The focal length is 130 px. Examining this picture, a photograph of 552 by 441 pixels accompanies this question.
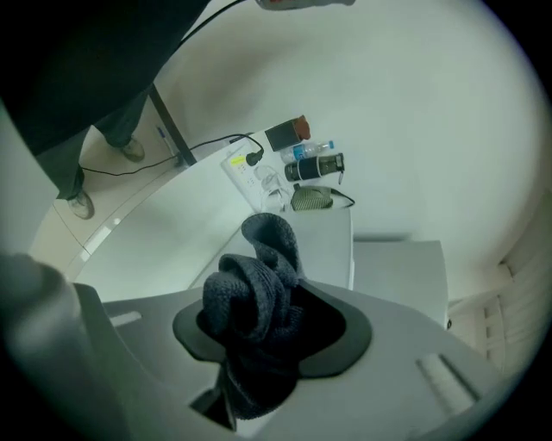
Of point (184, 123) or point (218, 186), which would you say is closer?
point (218, 186)

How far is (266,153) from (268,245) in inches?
17.23

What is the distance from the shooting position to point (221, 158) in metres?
0.308

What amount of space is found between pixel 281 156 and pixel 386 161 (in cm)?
46.4

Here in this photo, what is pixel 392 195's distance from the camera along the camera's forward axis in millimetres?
511

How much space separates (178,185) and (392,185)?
0.797 m

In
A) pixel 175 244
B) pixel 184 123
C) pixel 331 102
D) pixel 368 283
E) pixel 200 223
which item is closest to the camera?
pixel 175 244

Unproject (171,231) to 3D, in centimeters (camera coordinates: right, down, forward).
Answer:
(-19.7, 2.6, 20.9)

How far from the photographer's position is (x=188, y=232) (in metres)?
0.239

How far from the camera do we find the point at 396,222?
1.908 ft

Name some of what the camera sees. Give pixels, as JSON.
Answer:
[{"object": "bunched dark blue cloth", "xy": [255, 296]}]

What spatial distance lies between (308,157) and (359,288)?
25.09 inches

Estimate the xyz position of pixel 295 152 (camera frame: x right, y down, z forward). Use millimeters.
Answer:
(85, -271, 510)

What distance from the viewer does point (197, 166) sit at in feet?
0.832

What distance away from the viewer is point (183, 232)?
0.751ft

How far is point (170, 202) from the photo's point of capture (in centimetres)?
20.9

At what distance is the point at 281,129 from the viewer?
41.5 centimetres

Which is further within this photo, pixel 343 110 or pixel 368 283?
pixel 368 283
